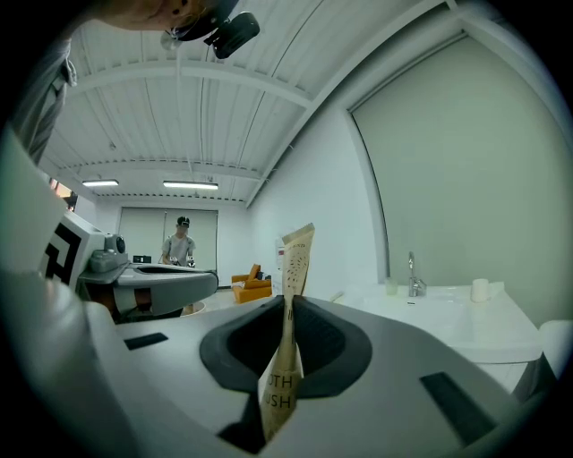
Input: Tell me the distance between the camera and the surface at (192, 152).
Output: It's about 2.12 meters away.
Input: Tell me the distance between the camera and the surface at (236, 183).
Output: It's about 3.60 meters away.
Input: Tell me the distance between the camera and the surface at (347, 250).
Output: It's about 1.09 meters away.
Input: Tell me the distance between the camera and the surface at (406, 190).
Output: It's about 0.81 meters away.
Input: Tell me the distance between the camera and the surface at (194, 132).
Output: It's about 1.69 meters away.
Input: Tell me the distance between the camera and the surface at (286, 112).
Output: It's about 1.58 meters away.
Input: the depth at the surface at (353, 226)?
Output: 1.06 meters or so.
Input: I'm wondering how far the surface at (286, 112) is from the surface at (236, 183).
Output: I get 2.51 meters.
